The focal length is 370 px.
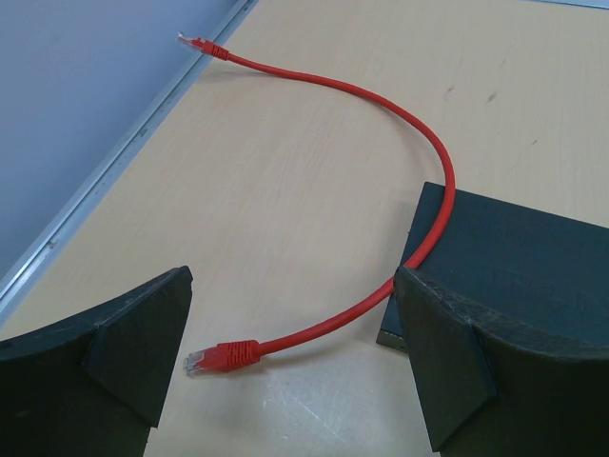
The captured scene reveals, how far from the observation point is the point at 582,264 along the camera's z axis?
19.5 cm

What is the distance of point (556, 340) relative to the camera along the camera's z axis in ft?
0.253

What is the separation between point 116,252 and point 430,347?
0.700 feet

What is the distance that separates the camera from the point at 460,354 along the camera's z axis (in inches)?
3.55

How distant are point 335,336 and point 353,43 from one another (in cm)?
28.1

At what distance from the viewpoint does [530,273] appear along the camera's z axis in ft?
0.635

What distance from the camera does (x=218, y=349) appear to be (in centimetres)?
19.8

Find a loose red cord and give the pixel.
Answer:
(379, 98)

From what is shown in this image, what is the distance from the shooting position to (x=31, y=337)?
8.0cm

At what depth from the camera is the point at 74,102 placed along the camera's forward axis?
0.948ft

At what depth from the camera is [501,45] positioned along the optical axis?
33.7 centimetres

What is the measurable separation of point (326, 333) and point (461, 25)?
13.11 inches

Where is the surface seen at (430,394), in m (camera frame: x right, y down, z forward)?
(0.037, 0.048, 0.111)

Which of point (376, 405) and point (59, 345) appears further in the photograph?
point (376, 405)

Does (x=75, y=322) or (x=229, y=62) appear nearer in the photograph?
(x=75, y=322)

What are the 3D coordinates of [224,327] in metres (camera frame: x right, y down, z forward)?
(-0.048, 0.054, 0.214)

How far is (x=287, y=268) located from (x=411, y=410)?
0.341ft

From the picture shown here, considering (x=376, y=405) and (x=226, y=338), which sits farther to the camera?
(x=226, y=338)
